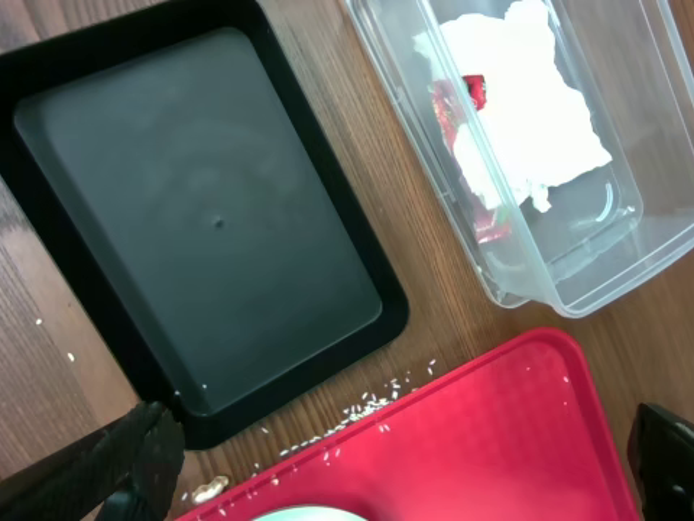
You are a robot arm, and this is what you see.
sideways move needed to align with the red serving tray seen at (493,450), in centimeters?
Right by 7.9 centimeters.
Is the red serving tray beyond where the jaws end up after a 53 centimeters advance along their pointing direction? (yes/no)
No.
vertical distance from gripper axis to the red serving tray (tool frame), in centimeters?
Down by 26.3 centimeters.
